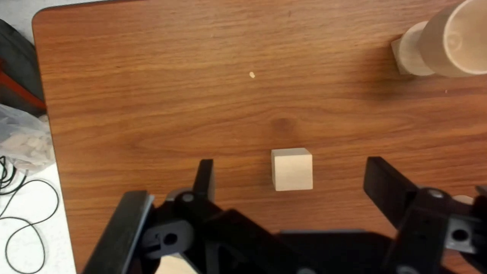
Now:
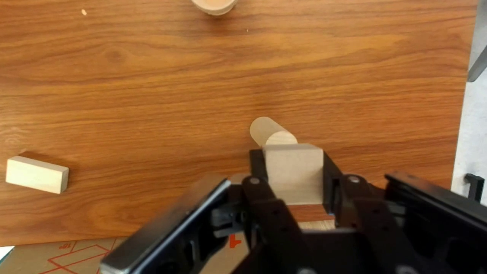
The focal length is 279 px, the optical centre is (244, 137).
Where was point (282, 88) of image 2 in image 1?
[486, 159]
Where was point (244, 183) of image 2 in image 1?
on the gripper
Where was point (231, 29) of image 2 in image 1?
[426, 90]
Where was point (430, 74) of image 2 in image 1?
out of view
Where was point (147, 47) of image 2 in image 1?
[321, 113]
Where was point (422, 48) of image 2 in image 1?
out of view
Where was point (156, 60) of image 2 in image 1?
[331, 128]
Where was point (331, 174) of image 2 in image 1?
on the gripper
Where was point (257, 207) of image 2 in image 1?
on the gripper
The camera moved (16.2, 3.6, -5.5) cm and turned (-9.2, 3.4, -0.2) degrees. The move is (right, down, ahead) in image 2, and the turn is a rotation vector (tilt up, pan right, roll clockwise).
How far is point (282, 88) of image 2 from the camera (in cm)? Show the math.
Same point in image 1: (486, 159)
Lens distortion: small
With the camera's turn undone = (486, 159) rotated by (9.2, -3.4, 0.2) degrees = (458, 115)
Parallax in x = 458 − 282 = 176 px
Pixels from centre = 458 − 244 = 214 px
Depth = (focal length × move right − pixels from centre × move ahead) / parallax = (279 × 16.2 − 214 × (-5.5)) / 176 = (4519.8 − (-1177)) / 176 = 5696.8 / 176 = 32.4 cm
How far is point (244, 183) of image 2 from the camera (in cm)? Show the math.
Same point in image 1: it moves with the camera, so can't triangulate
Depth by eye ≈ 12.6 cm
